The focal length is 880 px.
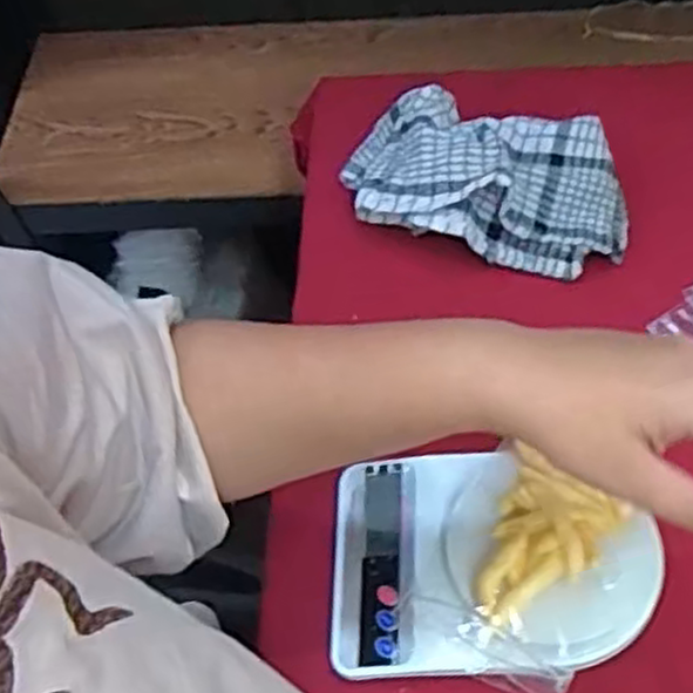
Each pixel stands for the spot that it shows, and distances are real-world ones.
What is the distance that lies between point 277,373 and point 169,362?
0.152 feet

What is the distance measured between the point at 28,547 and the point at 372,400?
0.163 m

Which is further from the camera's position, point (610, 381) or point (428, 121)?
point (428, 121)

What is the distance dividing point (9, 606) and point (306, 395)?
17.3 centimetres

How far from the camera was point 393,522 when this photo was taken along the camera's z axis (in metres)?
0.510

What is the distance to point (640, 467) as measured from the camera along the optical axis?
12.94 inches

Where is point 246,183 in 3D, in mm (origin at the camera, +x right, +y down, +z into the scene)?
(-107, -178, 999)

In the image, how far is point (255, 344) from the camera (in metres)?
0.407

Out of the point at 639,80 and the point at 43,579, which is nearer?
the point at 43,579

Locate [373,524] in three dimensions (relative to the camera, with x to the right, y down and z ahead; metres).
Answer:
(0.017, 0.106, 0.514)

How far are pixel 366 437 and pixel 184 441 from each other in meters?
0.080

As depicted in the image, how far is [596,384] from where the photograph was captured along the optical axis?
33.5 cm

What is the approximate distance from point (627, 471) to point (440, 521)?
0.568ft

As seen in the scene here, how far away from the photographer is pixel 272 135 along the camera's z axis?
1034mm

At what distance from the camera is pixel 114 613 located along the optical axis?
0.902 feet

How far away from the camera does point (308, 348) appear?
15.63 inches

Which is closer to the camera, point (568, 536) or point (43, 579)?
point (43, 579)

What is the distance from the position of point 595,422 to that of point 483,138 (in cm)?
34.3

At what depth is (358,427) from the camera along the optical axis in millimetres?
392

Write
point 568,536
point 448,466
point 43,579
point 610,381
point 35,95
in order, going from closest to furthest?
point 43,579
point 610,381
point 568,536
point 448,466
point 35,95

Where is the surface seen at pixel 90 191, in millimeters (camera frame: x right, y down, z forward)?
(-278, -168, 1010)

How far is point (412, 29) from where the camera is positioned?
3.612 feet

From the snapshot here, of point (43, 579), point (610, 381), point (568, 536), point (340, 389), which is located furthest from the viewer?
point (568, 536)
